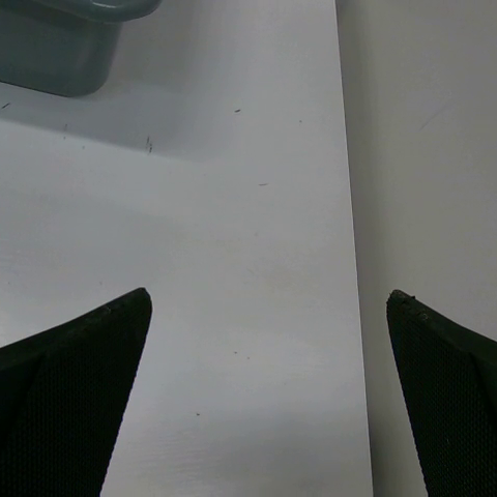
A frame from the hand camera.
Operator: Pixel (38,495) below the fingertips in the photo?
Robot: yes
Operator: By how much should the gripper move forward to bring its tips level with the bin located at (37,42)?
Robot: approx. 21.5 cm
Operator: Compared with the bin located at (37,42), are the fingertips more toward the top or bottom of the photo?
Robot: bottom
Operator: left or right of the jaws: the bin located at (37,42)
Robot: left
